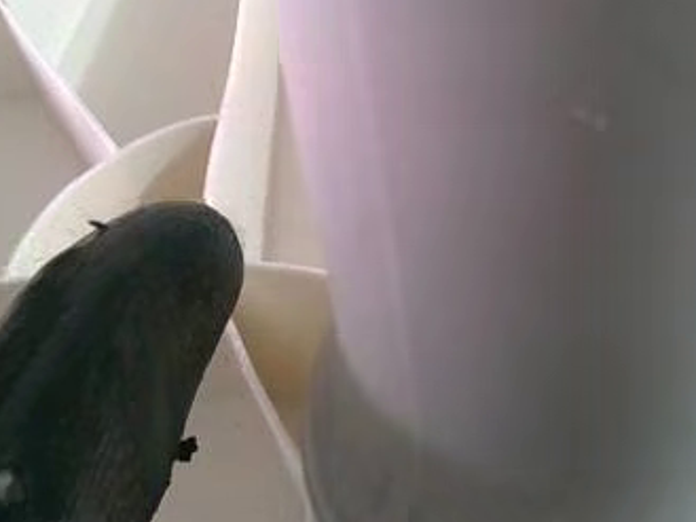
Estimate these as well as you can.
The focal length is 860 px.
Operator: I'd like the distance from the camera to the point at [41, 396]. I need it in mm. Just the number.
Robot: 67
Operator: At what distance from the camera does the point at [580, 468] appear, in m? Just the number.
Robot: 0.06
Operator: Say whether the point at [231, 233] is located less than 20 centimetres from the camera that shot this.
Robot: yes
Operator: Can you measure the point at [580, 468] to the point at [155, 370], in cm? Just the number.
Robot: 4
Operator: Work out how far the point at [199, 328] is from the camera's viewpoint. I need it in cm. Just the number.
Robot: 9
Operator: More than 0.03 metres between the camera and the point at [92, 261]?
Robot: yes
